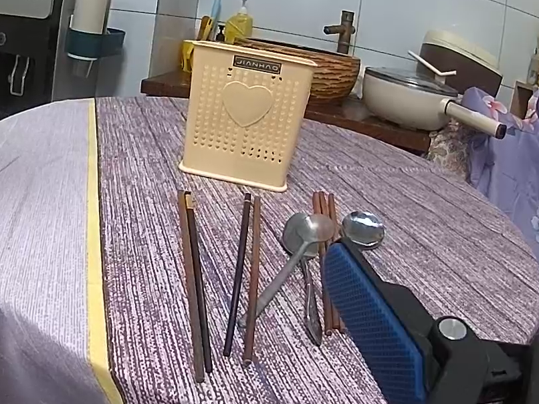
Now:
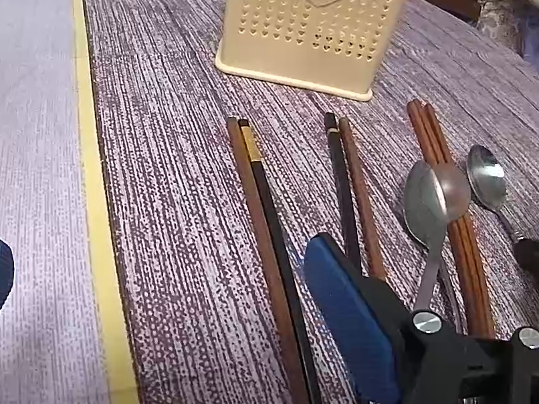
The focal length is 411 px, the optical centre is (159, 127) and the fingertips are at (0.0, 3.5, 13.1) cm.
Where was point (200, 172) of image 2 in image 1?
[156, 213]
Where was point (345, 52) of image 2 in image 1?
[262, 157]
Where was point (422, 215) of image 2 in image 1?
[293, 238]
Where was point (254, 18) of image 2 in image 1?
[203, 135]
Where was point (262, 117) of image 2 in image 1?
[202, 194]
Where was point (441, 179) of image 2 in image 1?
[313, 220]
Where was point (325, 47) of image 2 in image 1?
[249, 154]
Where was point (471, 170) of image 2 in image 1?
[346, 222]
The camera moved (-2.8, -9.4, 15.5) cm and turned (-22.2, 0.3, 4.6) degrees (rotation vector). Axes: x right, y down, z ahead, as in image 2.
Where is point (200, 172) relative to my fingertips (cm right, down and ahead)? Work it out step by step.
In image 1: (156, 213)
Lens distortion: small
With the camera's turn undone = (156, 213) rotated by (22.2, -0.3, -4.6) degrees = (154, 52)
Shift in y = 52 - 172 = -120 px
Pixels from centre = 52 - 127 = -75 px
Depth = (focal length * move down - pixels from centre * move ahead) / shift = (411 * (-9.4) - (-75) * 15.5) / (-120) = (-3863.4 - (-1162.5)) / (-120) = -2700.9 / (-120) = 22.5 cm
Right of the camera = (x - centre x) * depth / focal length = (200 - 159) * 22.5 / 411 = 2.2 cm
Down from the camera = (y - centre y) * depth / focal length = (172 - 127) * 22.5 / 411 = 2.5 cm
From the fingertips = (right, down, depth) - fingertips = (2.2, 2.5, 22.5) - (0.0, 3.5, 13.1) = (2.2, -1.0, 9.4) cm
Would closing now pinch that exact spot? no
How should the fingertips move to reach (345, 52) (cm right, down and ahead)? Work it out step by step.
In image 1: (262, 157)
Lens distortion: too large to triangulate
Depth ≈ 28.2 cm
Right of the camera ≈ 14.0 cm
Down from the camera ≈ -5.6 cm
From the fingertips = (right, down, depth) - fingertips = (14.0, -5.6, 28.2) - (0.0, 3.5, 13.1) = (14.0, -9.1, 15.1) cm
Would closing now pinch that exact spot? no
